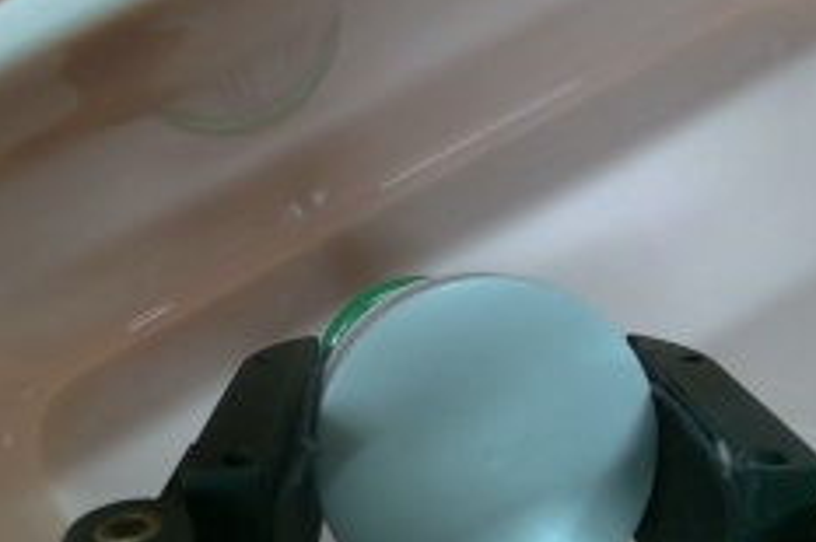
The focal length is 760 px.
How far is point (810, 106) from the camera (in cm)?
17.3
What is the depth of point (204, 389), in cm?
16.5
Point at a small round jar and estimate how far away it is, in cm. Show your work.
Location: (481, 445)
Endpoints: (313, 447), (656, 447)
Apparent span = 656 - 313 = 343 px
Physical span ≈ 4.0 cm
Distance = focal length × physical span / apparent span = 760 × 4.0 / 343 = 8.9 cm
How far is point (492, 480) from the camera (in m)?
0.09
